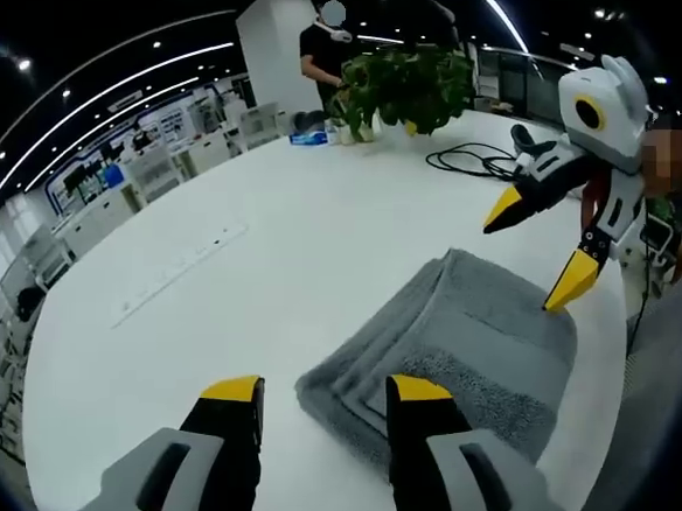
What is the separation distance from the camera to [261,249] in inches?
13.94

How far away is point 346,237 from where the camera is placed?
13.53 inches

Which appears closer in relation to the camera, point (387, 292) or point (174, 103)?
point (387, 292)

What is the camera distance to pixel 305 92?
2.677m

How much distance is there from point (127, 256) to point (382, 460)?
25.60 inches

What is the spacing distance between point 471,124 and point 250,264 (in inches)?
43.35

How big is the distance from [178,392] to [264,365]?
0.106 meters

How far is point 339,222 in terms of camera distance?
14.78 inches

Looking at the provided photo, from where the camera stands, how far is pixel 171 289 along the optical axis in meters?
0.314

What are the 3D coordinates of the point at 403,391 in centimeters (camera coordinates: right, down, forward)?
(2.6, 5.6, 9.0)

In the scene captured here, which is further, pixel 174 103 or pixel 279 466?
pixel 174 103

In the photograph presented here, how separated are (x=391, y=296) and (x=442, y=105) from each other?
1.573 feet

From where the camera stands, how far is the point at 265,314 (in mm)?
257

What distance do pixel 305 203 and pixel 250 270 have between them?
17.7 centimetres

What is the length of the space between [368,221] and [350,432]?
11.31 inches

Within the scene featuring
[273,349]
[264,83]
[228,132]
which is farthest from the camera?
[264,83]

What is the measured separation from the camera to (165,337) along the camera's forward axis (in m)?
0.243

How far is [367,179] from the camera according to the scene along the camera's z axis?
1.605 feet

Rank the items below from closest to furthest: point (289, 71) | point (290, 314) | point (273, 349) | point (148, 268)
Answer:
point (273, 349) < point (290, 314) < point (148, 268) < point (289, 71)

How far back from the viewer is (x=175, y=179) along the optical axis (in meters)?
2.022

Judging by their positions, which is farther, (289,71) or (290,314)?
(289,71)

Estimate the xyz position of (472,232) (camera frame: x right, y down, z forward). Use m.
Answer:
(0.184, -0.034, 0.313)

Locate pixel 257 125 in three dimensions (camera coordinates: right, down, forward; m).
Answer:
(-0.924, -1.471, 2.397)
